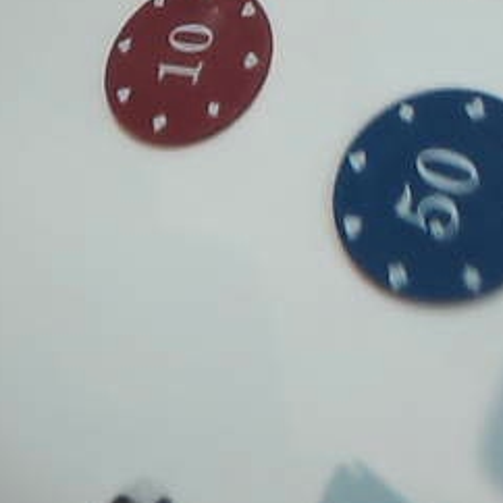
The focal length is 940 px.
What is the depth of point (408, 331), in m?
0.158
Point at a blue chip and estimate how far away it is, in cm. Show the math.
Location: (447, 188)
Opposite edges: (446, 90), (446, 300)
Span in pixels = 300 − 90 = 210 px
Real span ≈ 3.8 cm
Distance = focal length × real span / span in pixels = 940 × 3.8 / 210 = 17.0 cm
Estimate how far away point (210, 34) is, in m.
0.199
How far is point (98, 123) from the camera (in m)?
0.204
